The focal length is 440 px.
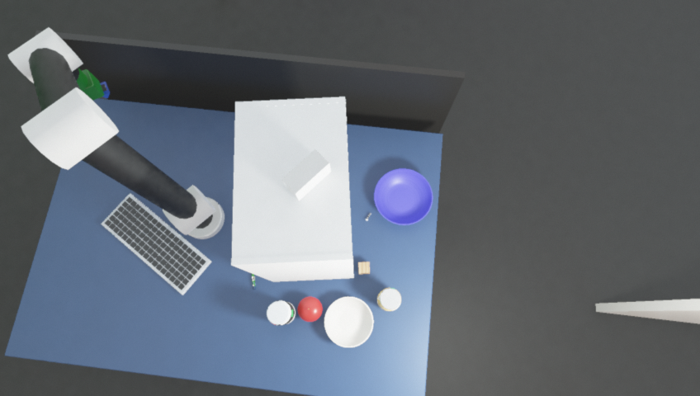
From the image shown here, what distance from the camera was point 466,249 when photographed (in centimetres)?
216.0

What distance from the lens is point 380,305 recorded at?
1246 millimetres

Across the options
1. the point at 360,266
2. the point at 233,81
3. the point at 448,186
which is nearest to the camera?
the point at 360,266

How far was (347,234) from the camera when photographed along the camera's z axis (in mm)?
907

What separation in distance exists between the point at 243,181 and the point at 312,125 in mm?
194

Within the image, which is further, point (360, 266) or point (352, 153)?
point (352, 153)

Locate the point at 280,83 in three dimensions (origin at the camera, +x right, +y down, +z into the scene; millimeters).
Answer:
(-224, -368, 1406)

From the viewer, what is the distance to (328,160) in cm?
95.0

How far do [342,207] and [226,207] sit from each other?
0.626 meters

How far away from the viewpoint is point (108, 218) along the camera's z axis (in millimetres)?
1396

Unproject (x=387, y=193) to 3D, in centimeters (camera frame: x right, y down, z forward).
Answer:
(12.2, -1.5, 141.6)

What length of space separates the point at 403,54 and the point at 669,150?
4.873 ft

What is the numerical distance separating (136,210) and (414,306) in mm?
930

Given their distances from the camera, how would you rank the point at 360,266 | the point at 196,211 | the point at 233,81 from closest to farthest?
the point at 196,211
the point at 360,266
the point at 233,81

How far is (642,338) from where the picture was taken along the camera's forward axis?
2.043 meters

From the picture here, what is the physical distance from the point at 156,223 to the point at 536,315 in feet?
5.642

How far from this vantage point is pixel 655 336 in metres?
2.045

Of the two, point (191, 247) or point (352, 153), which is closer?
point (191, 247)

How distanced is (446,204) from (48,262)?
1677 millimetres

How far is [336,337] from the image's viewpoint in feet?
4.222

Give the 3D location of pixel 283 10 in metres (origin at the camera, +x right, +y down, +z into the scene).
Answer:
(-0.384, -1.086, 2.529)

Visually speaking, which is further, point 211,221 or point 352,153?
point 352,153

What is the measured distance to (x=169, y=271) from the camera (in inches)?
53.06
